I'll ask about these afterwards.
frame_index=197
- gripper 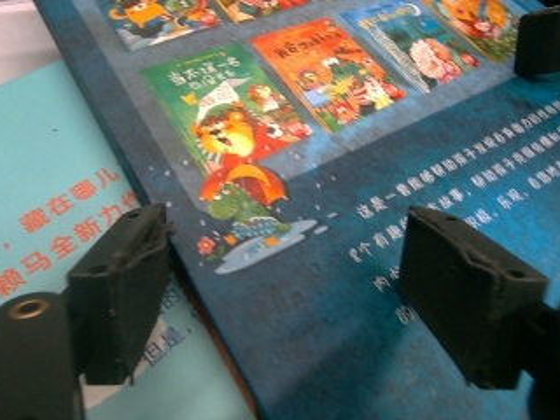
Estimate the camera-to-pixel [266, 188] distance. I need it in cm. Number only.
10.1
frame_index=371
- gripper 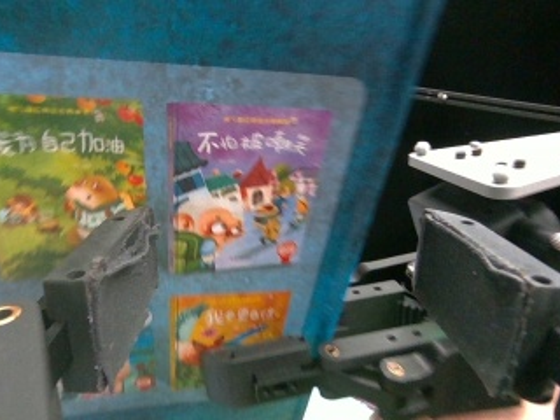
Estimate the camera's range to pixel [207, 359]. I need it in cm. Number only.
14.4
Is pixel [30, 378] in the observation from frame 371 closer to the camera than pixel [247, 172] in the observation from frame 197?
Yes
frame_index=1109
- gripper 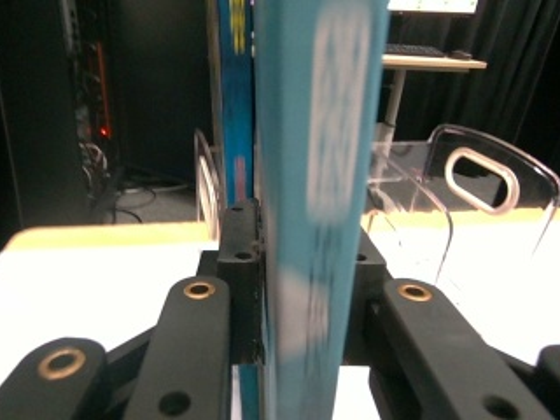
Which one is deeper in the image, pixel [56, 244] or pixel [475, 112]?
pixel [475, 112]
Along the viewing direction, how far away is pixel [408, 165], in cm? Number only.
39.6
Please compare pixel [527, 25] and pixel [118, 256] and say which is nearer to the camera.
pixel [118, 256]
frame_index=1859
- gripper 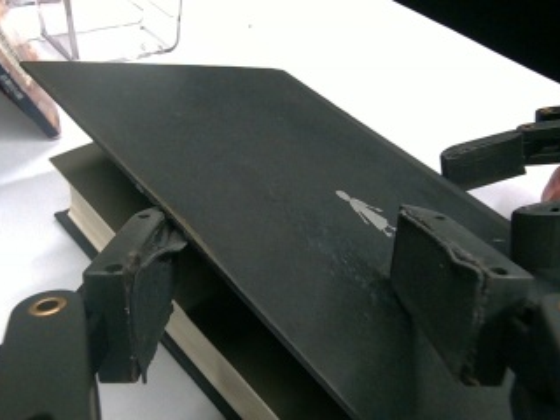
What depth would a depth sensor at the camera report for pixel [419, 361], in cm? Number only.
8.6
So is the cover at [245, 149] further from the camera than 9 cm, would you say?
Yes
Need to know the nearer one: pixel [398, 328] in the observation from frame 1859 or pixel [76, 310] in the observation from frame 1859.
pixel [76, 310] in the observation from frame 1859
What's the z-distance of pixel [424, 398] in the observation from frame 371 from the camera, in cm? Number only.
13.6
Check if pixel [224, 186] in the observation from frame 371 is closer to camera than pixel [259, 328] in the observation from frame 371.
Yes
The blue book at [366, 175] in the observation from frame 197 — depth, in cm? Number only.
10.8
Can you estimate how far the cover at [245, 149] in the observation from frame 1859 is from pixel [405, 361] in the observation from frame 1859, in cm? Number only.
9.4
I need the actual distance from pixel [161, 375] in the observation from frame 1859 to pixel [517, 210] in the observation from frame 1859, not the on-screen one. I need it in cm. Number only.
13.8
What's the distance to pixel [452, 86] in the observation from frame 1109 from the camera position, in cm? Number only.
226.2
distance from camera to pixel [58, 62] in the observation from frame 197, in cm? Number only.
12.1
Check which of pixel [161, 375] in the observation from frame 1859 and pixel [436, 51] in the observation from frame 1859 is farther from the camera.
pixel [436, 51] in the observation from frame 1859
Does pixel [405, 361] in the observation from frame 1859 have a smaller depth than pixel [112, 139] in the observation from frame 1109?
Yes
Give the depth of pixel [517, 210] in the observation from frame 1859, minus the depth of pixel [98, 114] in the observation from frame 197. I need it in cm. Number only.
3.5
